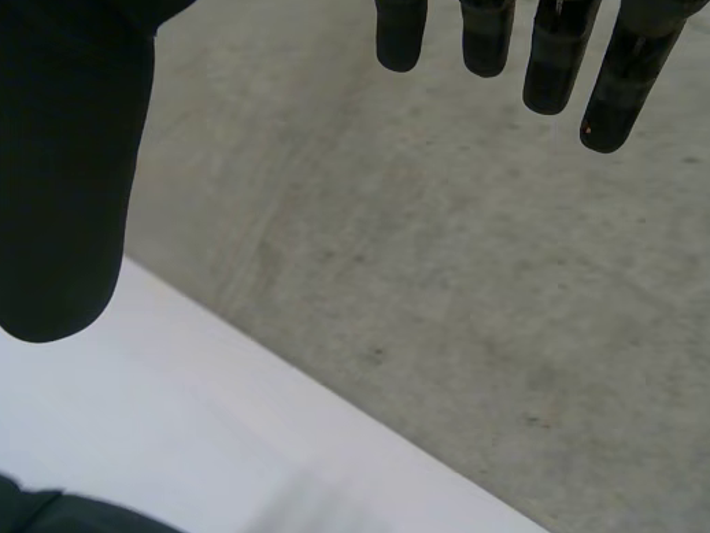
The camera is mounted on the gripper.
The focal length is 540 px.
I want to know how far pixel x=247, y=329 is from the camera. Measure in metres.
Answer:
Approximately 0.721 metres.
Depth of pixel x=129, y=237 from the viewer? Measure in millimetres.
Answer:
The depth is 759 millimetres.
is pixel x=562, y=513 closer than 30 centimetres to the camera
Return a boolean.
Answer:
false
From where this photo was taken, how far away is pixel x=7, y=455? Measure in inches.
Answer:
The camera is 15.0 inches from pixel x=7, y=455.
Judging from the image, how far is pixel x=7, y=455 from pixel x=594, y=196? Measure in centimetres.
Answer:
The distance is about 58.0 centimetres.
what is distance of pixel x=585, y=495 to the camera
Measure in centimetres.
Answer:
Roughly 61.6 centimetres from the viewpoint.
